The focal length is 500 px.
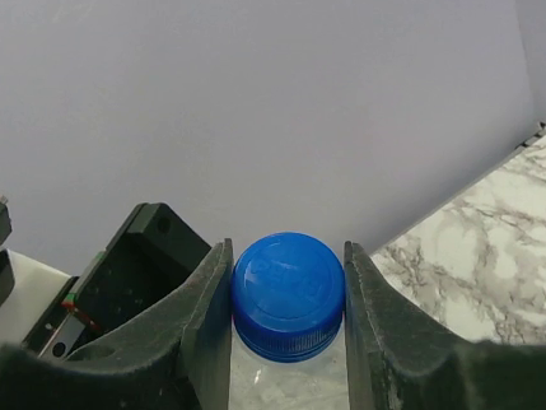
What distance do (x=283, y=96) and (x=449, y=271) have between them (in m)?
0.338

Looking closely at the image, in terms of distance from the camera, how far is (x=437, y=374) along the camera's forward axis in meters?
0.034

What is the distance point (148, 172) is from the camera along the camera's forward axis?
646 millimetres

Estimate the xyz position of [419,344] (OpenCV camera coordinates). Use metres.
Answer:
(0.022, 0.021, 0.074)

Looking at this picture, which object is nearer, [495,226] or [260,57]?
[260,57]

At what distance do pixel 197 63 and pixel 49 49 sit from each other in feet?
0.527

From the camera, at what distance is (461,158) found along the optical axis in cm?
81.6

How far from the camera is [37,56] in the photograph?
55.0 centimetres

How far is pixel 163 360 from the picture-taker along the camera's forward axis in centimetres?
7.1

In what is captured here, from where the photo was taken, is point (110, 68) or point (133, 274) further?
point (110, 68)

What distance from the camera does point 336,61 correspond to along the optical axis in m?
0.668

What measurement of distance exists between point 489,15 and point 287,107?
0.346 metres

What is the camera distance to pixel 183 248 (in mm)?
249

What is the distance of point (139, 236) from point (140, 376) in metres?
0.184

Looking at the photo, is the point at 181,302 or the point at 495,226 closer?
the point at 181,302

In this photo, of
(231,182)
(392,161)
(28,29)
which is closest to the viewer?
(28,29)

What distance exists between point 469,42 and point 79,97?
550 millimetres

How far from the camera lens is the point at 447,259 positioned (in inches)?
27.98

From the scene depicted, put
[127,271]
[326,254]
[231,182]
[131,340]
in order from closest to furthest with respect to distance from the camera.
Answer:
1. [131,340]
2. [326,254]
3. [127,271]
4. [231,182]

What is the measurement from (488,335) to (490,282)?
0.082 meters

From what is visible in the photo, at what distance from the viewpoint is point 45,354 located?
21.0cm

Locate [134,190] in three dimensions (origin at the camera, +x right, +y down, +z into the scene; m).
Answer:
(-0.175, -0.019, 0.650)

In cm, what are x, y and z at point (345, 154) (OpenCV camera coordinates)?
(10.8, -7.5, 73.4)
